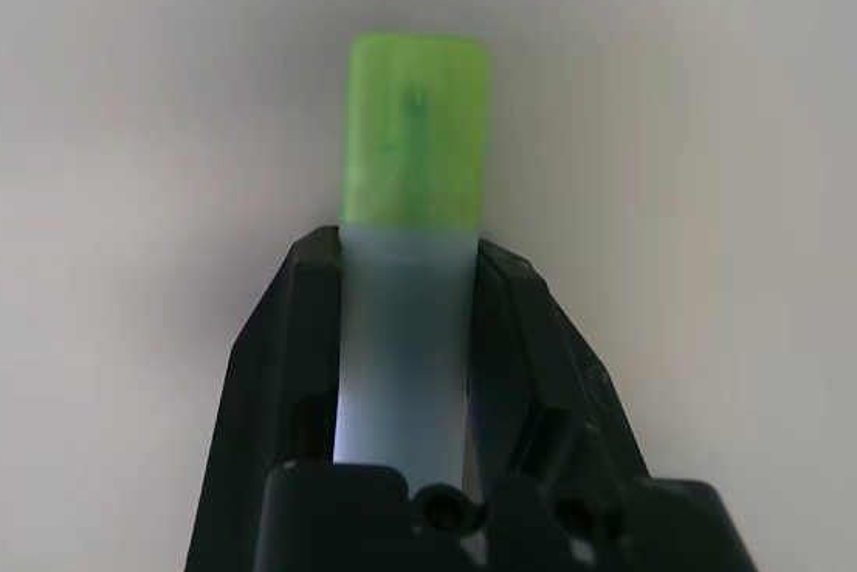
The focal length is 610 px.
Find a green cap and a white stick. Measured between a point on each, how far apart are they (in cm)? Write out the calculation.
Green cap: at (417, 132), depth ~ 10.7 cm
White stick: at (402, 338), depth ~ 10.9 cm
Difference across the image ~ 3.7 cm
Depth difference = 10.9 - 10.7 = 0.2 cm
Straight-line distance = sqrt(difference across the image**2 + depth difference**2) = sqrt(3.7**2 + 0.2**2) = 3.7 cm
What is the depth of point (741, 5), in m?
0.11
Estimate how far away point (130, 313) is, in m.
0.12
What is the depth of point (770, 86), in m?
0.11
